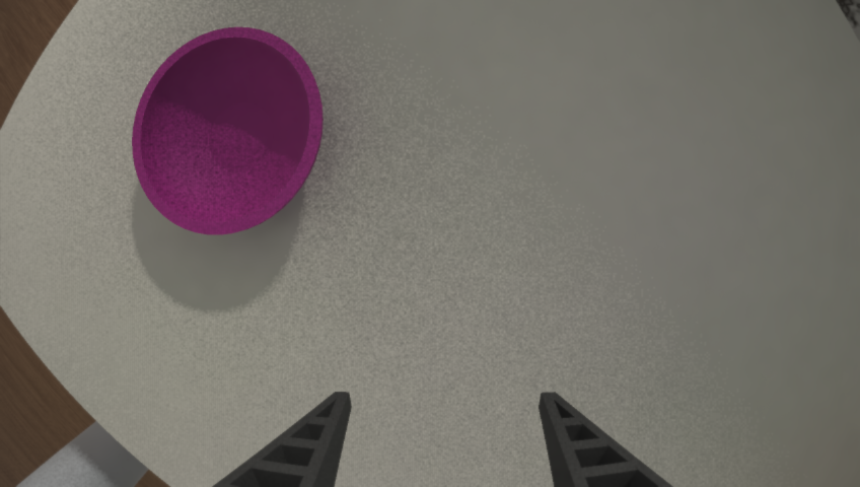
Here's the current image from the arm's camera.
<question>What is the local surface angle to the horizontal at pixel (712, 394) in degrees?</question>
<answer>around 0 deg</answer>
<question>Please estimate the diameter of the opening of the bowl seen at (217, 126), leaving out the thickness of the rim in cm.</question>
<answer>around 7.3 cm</answer>
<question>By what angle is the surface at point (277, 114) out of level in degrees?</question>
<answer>around 28 deg</answer>
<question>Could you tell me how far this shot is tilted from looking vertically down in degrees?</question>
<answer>around 7 deg</answer>
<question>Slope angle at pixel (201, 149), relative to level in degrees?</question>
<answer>around 28 deg</answer>
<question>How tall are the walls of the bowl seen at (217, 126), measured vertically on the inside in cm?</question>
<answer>around 2.5 cm</answer>
